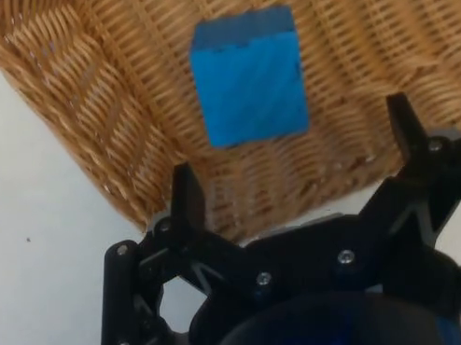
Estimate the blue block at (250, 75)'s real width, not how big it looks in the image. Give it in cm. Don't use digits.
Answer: five centimetres
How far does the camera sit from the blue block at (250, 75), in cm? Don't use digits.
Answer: twenty-six centimetres
